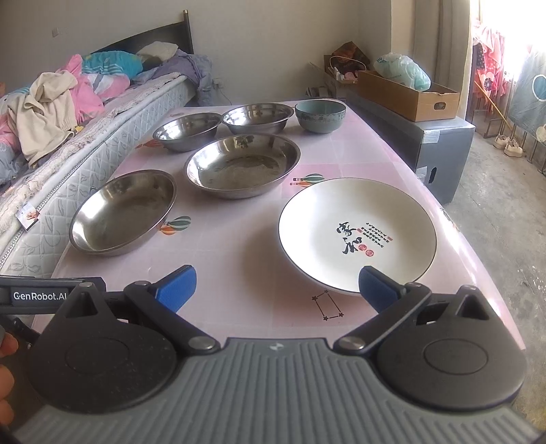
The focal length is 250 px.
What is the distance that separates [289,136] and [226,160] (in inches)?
6.23

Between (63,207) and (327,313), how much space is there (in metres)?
0.766

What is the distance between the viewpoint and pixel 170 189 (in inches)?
14.78

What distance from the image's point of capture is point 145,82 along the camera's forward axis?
1.358 metres

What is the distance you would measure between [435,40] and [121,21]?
236.3 centimetres

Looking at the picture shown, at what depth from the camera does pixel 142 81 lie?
1360mm

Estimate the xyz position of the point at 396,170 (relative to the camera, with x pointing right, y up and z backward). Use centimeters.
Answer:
(21.4, 6.8, -41.8)

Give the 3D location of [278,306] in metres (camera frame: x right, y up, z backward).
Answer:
(0.002, -0.100, -0.246)

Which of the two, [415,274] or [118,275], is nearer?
[415,274]

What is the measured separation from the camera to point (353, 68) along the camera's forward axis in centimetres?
157.3

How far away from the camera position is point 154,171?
1.324ft

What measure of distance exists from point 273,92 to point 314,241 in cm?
193.9

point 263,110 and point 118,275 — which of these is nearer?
point 118,275

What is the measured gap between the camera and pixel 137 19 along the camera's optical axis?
145.0 cm

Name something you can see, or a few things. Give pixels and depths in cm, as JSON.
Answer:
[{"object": "dark cabinet", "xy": [440, 150], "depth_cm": 82.4}, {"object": "cardboard box", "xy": [409, 94], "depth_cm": 77.7}, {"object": "teal ceramic bowl", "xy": [320, 116], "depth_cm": 50.2}, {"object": "concrete floor", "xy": [494, 212], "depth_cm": 97.3}]

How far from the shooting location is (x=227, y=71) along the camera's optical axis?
1844 mm

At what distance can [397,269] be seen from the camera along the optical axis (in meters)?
0.252

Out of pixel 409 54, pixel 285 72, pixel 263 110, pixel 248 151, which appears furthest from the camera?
pixel 285 72
